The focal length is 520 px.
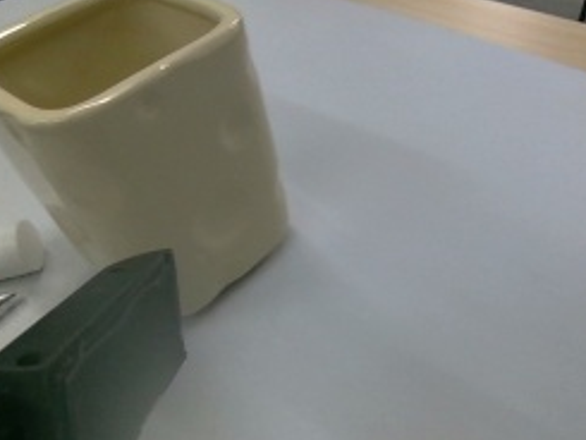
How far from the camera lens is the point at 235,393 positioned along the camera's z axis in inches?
7.90

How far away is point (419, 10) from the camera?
44.2cm

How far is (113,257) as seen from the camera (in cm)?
19.2

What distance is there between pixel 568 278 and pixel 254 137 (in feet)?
0.467

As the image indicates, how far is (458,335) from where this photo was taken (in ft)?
0.655

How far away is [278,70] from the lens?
1.194ft

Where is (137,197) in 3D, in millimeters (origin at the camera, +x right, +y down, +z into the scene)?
(-49, -7, 175)

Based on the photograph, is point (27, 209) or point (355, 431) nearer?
point (355, 431)

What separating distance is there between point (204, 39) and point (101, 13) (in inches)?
2.81

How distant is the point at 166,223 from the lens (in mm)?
187

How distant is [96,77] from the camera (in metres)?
0.230

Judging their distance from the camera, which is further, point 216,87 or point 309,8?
point 309,8

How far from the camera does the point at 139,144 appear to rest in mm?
167

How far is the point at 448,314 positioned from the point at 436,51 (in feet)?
0.699

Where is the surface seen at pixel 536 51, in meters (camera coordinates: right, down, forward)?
(0.183, -0.127, 0.373)

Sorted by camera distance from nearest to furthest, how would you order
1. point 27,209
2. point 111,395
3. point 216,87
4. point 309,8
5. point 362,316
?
point 111,395
point 216,87
point 362,316
point 27,209
point 309,8
